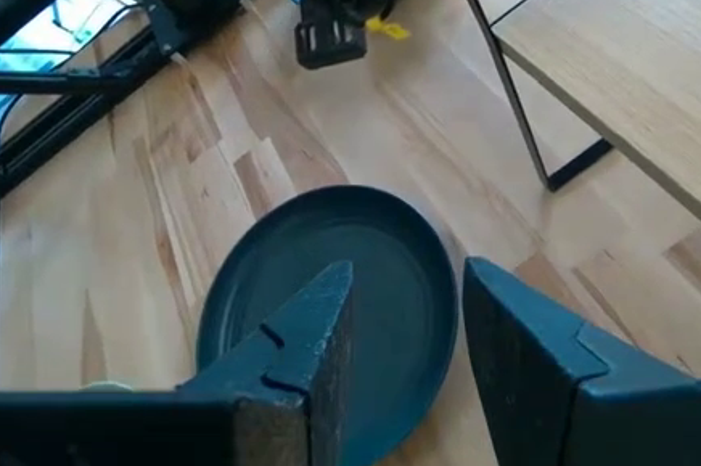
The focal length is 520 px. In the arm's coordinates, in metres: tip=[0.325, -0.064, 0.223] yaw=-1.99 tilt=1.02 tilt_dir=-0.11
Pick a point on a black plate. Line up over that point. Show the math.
Black plate: at (346, 222)
Going straight down, the gripper lands at: (571, 438)
Gap right in the image ~ -0.128 m
Gap up in the image ~ 0.157 m
Image right, in the arm's axes = (cos(yaw), sin(yaw)) = (cos(-1.99), sin(-1.99)) = (-0.407, -0.913)
Image up, in the arm's axes = (-sin(yaw), cos(yaw)) = (0.913, -0.407)
Move = gap right * image right + gap up * image up = -0.128 * (-0.407, -0.913) + 0.157 * (0.913, -0.407) = (0.195, 0.053) m
Goal = tip + move = (0.325, -0.064) + (0.195, 0.053) = (0.520, -0.011) m
Distance to move = sqrt(0.195**2 + 0.053**2) = 0.202 m
Lined up before the move (within 0.02 m)? 0.202 >= 0.02, so no
